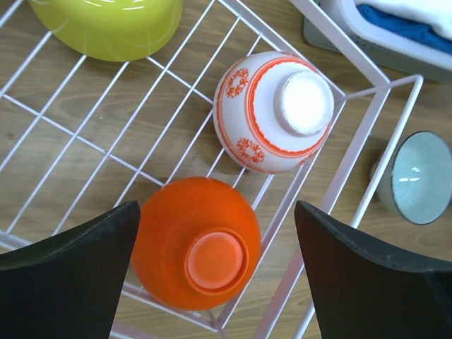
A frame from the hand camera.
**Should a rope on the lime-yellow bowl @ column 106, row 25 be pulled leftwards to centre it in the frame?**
No.

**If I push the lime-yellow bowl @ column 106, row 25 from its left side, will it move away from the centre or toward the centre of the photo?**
Toward the centre.

